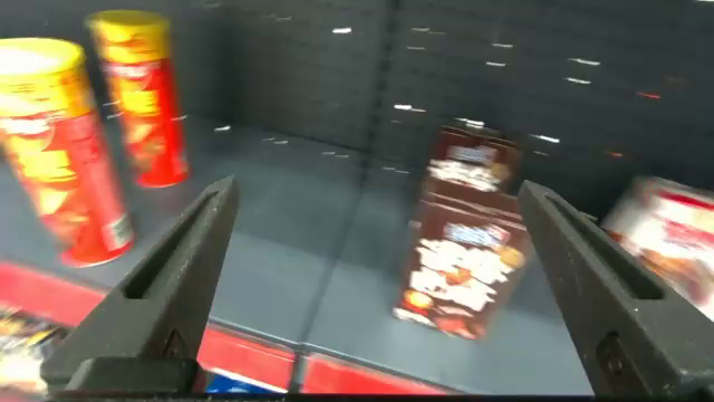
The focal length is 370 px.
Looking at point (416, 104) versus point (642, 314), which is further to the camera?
point (416, 104)

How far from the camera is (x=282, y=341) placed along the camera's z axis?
343 mm

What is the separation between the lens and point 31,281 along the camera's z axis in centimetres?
38.4

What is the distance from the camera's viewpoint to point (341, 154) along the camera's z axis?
2.001 ft

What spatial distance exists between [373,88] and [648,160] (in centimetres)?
41.3

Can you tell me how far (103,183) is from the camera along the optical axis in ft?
1.23

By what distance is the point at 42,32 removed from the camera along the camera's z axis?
60.3cm

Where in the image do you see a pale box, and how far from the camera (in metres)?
[669, 241], 0.428 metres

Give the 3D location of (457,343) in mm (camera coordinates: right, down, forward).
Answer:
(104, 144, 367)

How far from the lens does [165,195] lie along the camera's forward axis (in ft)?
1.58

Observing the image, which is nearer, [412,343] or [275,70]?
[412,343]

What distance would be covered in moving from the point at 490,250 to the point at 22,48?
1.438ft

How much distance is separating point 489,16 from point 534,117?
158 mm

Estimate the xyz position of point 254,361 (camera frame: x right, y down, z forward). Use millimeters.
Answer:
(-95, 152, 344)

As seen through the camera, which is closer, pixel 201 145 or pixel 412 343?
pixel 412 343

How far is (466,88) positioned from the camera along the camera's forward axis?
0.53 m

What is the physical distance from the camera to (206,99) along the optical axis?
62.3 cm

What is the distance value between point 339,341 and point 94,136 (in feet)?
1.02
